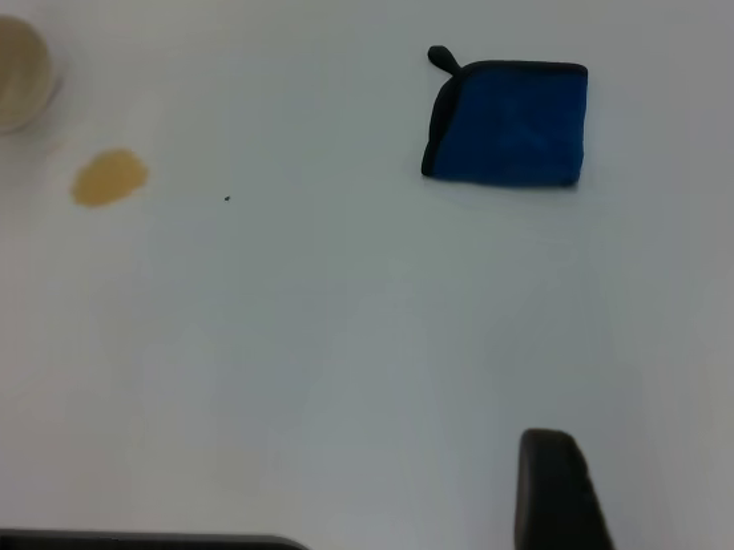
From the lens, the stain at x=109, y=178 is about 61.9 cm away.
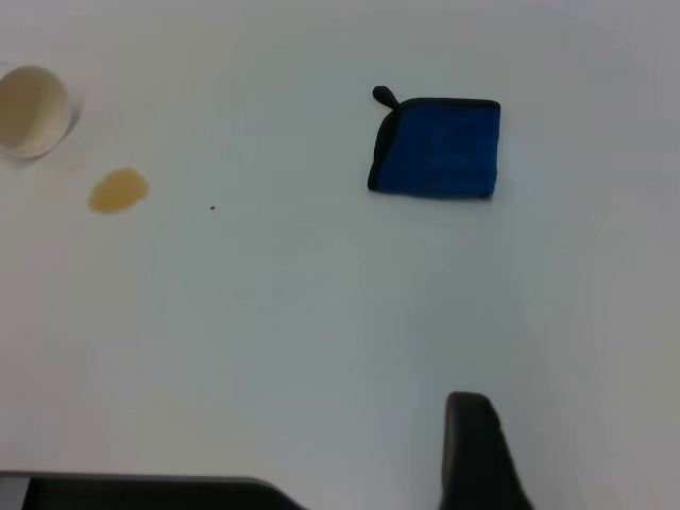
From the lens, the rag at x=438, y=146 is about 59.7 cm away.
